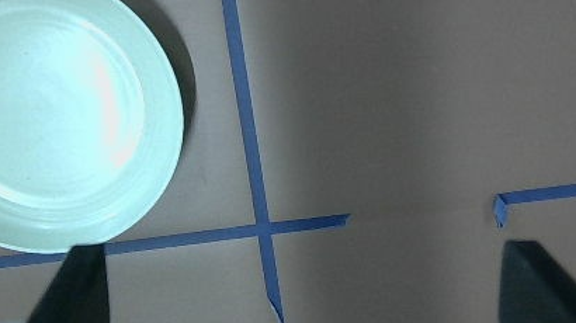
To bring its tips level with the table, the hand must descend 29 cm.
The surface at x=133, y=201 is 2 cm above the table.
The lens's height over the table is 43 cm.
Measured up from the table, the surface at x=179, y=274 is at 0 cm.
